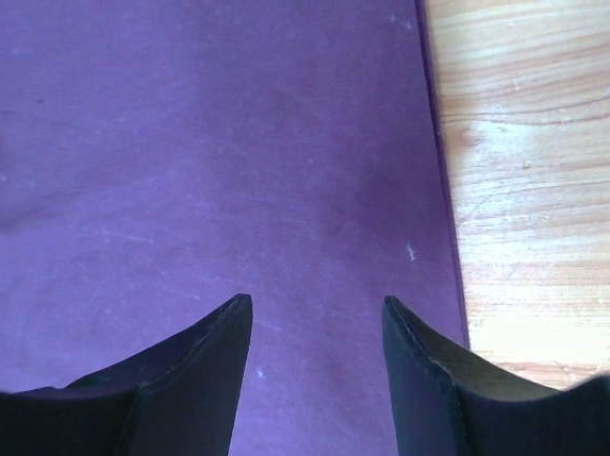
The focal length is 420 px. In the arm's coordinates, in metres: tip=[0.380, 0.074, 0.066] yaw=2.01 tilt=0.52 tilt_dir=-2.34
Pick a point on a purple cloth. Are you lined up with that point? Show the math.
Purple cloth: at (198, 153)
Going straight down, the gripper lands at: (340, 255)
Error right in the image ≈ -0.066 m
Error up in the image ≈ 0.045 m
Image right, in the arm's axes = (cos(yaw), sin(yaw)) = (cos(2.01), sin(2.01)) = (-0.425, 0.905)
Image up, in the arm's axes = (-sin(yaw), cos(yaw)) = (-0.905, -0.425)
Move = error right × image right + error up × image up = -0.066 × (-0.425, 0.905) + 0.045 × (-0.905, -0.425) = (-0.013, -0.079) m
Goal = tip + move = (0.380, 0.074) + (-0.013, -0.079) = (0.367, -0.005) m
Distance to move = √((-0.013)² + (-0.079)²) = 0.080 m
Lined up (within 0.02 m)? 0.080 ≥ 0.02, so no
